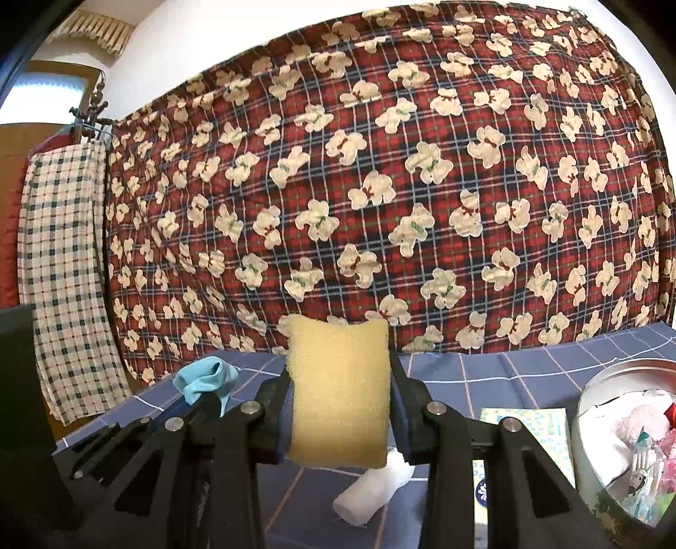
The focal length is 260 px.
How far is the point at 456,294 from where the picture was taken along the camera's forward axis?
1.336 feet

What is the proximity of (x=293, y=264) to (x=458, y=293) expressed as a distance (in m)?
0.29

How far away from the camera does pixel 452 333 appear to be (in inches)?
16.94

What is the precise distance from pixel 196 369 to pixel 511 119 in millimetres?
544

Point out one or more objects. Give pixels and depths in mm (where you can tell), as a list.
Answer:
- tissue pack (551, 438)
- round tin (590, 401)
- sponge (338, 393): 93 mm
- white roll (374, 490): 159 mm

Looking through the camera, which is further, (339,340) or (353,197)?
(353,197)

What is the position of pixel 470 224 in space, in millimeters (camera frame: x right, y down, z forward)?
(207, -107, 373)

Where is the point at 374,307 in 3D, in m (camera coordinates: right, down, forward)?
(0.058, 0.029, 0.442)

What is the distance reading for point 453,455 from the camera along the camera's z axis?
0.180 ft

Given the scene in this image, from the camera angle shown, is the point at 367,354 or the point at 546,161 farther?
the point at 546,161

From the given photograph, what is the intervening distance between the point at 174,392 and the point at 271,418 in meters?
0.42

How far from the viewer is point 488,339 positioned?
1.380 ft

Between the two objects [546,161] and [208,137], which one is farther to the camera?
[208,137]

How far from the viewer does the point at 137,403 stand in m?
0.31

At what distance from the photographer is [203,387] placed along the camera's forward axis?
0.14 m

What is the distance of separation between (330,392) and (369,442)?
25 millimetres

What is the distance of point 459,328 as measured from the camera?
424 mm

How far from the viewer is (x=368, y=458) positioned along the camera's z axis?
84 millimetres
